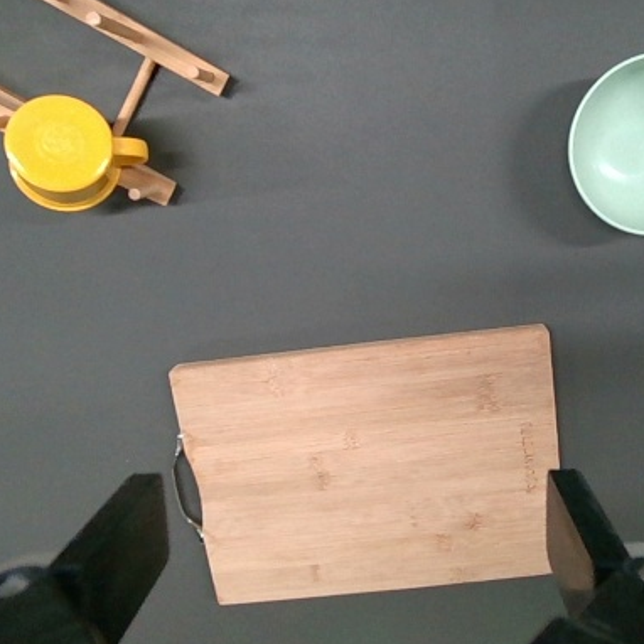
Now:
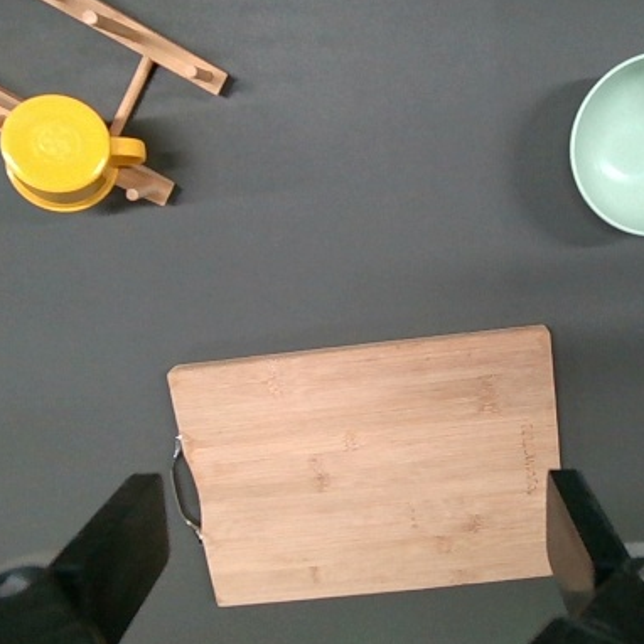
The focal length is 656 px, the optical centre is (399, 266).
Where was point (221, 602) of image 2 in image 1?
[222, 601]
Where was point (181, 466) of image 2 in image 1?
[182, 464]
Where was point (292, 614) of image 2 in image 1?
[292, 613]
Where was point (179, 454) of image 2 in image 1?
[180, 453]
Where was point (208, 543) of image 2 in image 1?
[209, 541]
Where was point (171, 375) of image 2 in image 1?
[172, 374]
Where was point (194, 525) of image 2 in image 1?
[195, 523]
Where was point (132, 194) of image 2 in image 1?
[134, 194]
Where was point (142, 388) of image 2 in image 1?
[144, 387]
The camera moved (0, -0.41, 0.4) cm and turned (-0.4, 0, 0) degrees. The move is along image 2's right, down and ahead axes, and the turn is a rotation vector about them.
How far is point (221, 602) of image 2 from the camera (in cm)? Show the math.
Same point in image 1: (222, 601)
Lens distortion: small
Corrected for the turn = (222, 601) rotated by (0.4, 0, 0) degrees = (223, 595)
Disparity in y = 595 - 602 = -7 px, too small to triangulate
Depth by eye ~ 61.0 cm
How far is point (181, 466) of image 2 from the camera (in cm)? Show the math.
Same point in image 1: (182, 464)
Lens distortion: small
Corrected for the turn = (182, 464) rotated by (0.4, 0, 0) degrees = (182, 459)
Disparity in y = 459 - 466 = -7 px, too small to triangulate
Depth by eye ~ 59.0 cm
